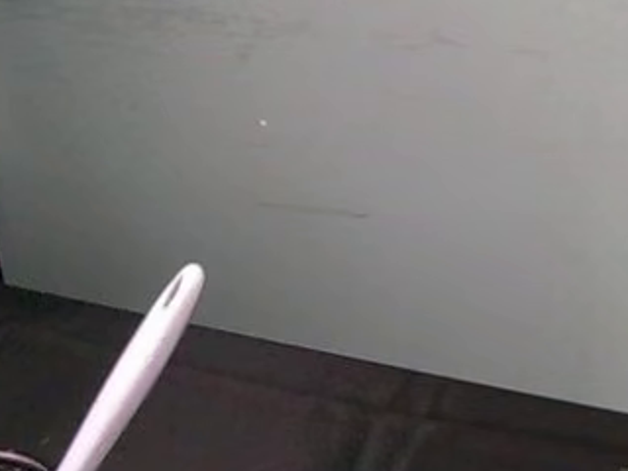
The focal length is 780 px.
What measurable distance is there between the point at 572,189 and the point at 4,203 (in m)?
0.69

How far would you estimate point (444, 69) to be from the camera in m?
0.68

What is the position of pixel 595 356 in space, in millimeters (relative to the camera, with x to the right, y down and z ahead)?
(277, 119, 735)

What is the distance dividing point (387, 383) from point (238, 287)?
1.508 feet

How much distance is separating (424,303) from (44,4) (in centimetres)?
51.0

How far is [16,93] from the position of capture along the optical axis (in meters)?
0.92

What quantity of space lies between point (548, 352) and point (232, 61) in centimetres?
42.7

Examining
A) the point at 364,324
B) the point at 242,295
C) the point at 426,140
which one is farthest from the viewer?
the point at 242,295

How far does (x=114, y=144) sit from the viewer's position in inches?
34.79

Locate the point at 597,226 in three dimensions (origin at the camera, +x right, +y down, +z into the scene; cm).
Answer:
(25.8, -0.8, 67.8)

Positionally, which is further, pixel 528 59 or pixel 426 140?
pixel 426 140

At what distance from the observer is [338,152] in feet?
2.50

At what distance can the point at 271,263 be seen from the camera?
0.86 metres

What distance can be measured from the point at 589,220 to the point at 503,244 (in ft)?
0.28

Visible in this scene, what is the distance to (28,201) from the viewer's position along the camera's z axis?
980 millimetres

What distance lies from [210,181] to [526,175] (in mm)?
341

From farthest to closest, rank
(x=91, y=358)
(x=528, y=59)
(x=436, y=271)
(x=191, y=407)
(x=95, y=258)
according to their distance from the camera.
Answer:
(x=95, y=258)
(x=436, y=271)
(x=528, y=59)
(x=91, y=358)
(x=191, y=407)

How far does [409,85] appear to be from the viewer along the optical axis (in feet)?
2.30

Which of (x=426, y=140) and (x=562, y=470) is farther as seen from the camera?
(x=426, y=140)

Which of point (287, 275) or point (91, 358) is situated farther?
point (287, 275)

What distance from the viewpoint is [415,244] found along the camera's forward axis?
30.29 inches

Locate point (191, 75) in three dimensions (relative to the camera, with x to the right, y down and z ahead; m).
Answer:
(-0.122, -0.163, 0.802)

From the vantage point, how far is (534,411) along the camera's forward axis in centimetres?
41.4
